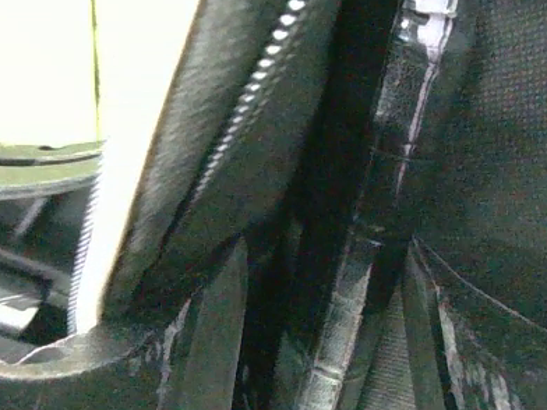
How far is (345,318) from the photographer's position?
0.491 ft

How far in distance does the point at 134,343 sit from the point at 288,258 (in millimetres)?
81

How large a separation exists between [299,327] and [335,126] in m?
0.060

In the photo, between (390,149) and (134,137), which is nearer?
(134,137)

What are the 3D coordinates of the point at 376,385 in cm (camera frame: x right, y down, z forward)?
(3.2, 5.6, 16.9)

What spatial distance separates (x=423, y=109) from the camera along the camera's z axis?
0.120 meters

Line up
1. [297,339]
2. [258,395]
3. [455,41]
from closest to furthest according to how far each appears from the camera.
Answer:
1. [455,41]
2. [297,339]
3. [258,395]

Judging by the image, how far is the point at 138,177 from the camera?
0.299 feet

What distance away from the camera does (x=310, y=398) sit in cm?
16.3

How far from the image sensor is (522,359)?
2.66 inches

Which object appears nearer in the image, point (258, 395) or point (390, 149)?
point (390, 149)

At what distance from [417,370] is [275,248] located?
2.25 inches

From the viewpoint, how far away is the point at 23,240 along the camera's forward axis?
167 millimetres

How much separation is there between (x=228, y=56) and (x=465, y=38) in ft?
0.190

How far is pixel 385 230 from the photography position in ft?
0.450

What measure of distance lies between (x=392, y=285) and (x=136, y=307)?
69 mm

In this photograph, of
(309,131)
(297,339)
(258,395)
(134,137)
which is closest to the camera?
(134,137)

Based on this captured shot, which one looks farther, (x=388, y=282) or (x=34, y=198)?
(x=34, y=198)

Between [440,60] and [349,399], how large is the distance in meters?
0.103

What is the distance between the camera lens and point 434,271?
0.372ft

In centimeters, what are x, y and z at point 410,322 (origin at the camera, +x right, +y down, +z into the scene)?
(3.4, 2.9, 13.2)

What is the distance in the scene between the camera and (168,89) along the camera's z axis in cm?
8.2

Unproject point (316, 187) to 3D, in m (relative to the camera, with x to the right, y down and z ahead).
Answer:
(0.012, -0.005, 0.146)
